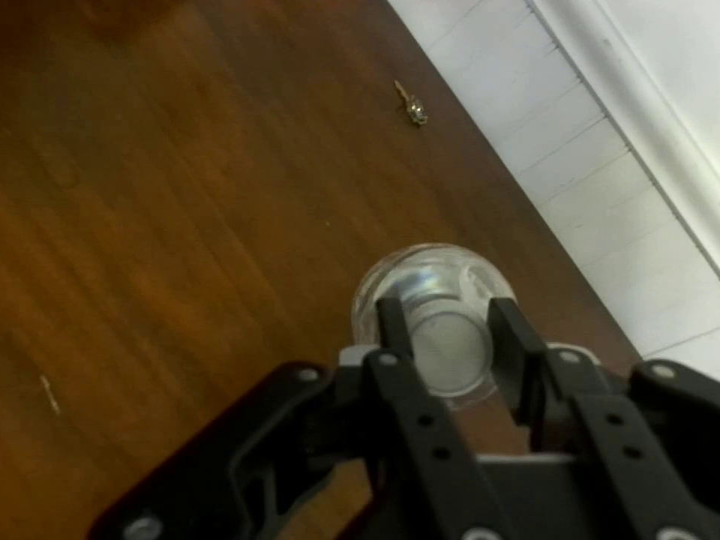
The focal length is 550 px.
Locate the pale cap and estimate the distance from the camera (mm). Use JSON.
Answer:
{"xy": [451, 351], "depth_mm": 163}

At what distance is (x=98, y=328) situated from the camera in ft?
0.703

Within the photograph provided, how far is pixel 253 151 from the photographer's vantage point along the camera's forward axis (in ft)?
1.087

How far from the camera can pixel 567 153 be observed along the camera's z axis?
0.603 metres

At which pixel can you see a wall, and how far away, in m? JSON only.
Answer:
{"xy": [658, 218], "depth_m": 0.588}

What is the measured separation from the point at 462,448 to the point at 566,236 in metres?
0.591

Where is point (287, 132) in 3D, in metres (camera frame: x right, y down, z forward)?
(-0.048, -0.091, 0.364)

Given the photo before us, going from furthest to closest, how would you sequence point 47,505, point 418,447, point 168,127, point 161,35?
1. point 161,35
2. point 168,127
3. point 47,505
4. point 418,447

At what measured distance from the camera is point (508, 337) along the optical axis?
0.148 metres

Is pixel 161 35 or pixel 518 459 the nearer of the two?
pixel 518 459

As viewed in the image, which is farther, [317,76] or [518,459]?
[317,76]

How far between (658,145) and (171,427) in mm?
545

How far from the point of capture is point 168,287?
0.245 meters

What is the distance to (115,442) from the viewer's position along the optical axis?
0.199 m

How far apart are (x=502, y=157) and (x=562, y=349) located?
1.759 feet

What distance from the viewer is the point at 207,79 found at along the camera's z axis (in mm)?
333

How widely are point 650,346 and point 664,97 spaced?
275 mm

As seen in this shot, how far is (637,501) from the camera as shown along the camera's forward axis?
7.6 centimetres

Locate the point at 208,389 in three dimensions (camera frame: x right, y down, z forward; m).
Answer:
(-0.066, 0.052, 0.236)
